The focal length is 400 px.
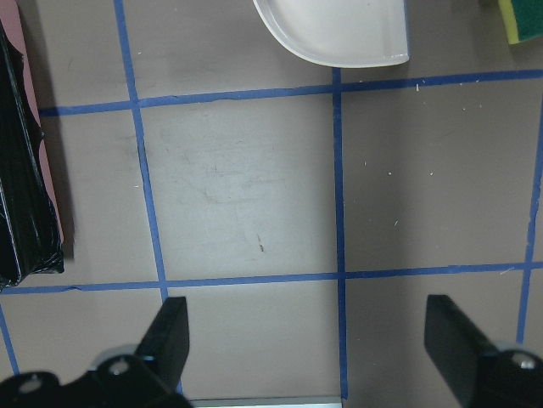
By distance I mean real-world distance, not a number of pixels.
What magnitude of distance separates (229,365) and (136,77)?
40.1 centimetres

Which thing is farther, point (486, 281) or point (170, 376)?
point (486, 281)

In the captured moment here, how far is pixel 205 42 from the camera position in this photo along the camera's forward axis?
45.0 centimetres

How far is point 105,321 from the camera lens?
55.1cm

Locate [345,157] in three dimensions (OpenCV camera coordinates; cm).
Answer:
(8.1, -5.5, 48.0)

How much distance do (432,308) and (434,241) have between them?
39.4 centimetres

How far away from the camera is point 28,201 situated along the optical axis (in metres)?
0.436

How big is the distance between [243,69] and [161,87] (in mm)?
99

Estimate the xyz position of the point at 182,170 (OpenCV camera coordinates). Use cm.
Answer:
(-11.8, -4.0, 49.0)

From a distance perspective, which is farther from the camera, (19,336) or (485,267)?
(19,336)

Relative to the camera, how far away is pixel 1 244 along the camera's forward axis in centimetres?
41.3

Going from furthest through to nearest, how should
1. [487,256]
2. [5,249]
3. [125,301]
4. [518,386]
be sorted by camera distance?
[125,301] → [487,256] → [5,249] → [518,386]

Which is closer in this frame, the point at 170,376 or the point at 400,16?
the point at 170,376

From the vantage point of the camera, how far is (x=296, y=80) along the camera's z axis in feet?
1.501

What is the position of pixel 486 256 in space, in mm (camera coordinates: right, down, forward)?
(267, 68, 508)

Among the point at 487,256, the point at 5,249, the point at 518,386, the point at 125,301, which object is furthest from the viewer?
the point at 125,301

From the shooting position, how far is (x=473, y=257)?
509 mm

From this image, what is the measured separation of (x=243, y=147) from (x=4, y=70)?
258mm

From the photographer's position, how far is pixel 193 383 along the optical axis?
1.884ft

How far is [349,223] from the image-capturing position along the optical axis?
502mm

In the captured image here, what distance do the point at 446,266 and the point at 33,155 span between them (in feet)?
1.688

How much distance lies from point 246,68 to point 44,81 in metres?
0.240

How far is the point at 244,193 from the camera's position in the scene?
19.51 inches
